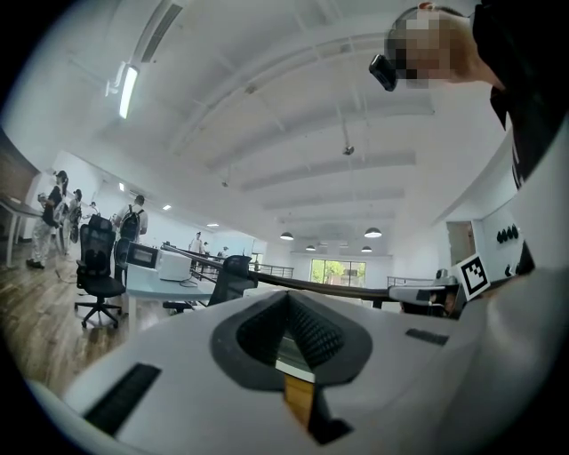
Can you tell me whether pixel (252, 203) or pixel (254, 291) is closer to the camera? pixel (254, 291)
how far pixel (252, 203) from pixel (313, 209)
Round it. 8 ft
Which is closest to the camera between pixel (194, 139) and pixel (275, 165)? pixel (194, 139)
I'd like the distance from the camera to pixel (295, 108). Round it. 6 ft
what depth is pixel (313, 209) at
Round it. 17 ft
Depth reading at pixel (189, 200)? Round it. 11 ft
